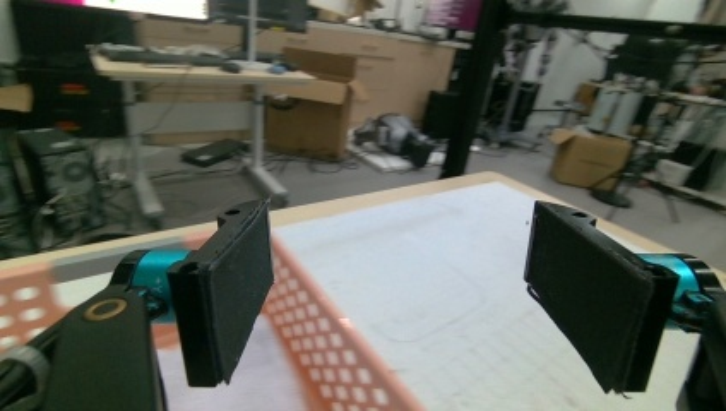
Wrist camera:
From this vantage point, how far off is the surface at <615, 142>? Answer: approx. 100.8 inches
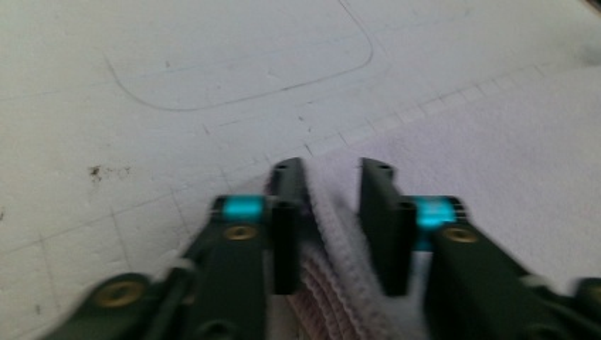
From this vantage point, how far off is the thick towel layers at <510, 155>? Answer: approx. 6.9 inches
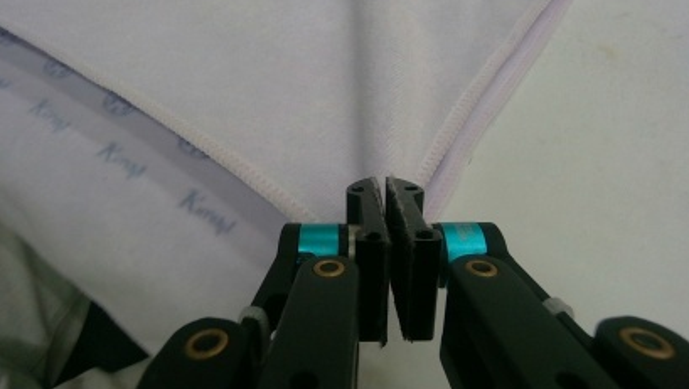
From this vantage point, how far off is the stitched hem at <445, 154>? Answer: approx. 5.5 inches
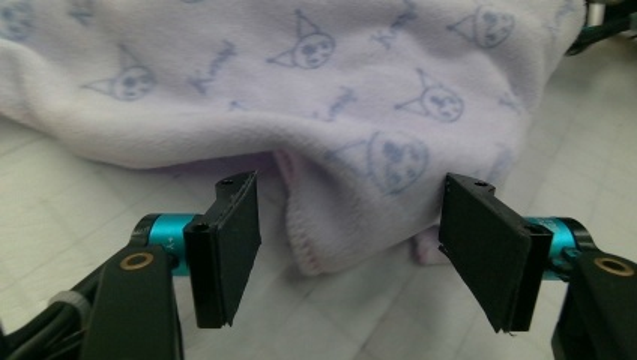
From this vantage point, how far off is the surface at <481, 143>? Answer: approx. 3.9 inches
